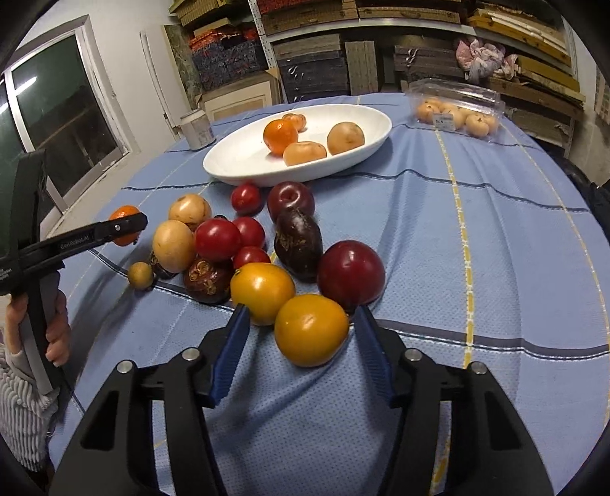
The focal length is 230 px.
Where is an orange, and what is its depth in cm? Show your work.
Location: (312, 324)
Opposite edges: (281, 307), (337, 350)
Size in the image = √((337 - 281)² + (350 - 307)²) = 71 px
Physical size ≈ 3.5 cm
Distance = focal length × physical size / size in the image = 230 × 3.5 / 71 = 11.3 cm
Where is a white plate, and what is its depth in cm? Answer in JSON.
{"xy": [240, 157], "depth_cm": 33.0}
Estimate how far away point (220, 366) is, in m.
0.072
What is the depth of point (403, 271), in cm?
15.0
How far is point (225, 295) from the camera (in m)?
0.164
